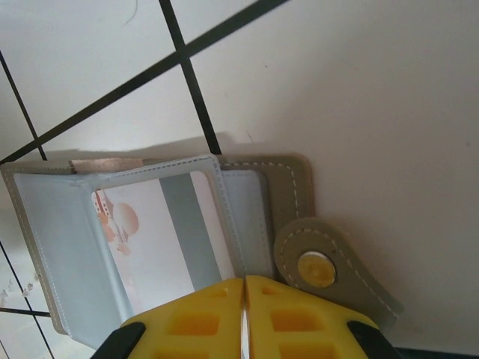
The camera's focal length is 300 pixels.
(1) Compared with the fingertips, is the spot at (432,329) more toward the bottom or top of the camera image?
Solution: bottom
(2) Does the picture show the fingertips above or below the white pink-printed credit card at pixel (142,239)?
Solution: below
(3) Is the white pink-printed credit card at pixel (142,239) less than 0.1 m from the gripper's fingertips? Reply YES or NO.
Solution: YES
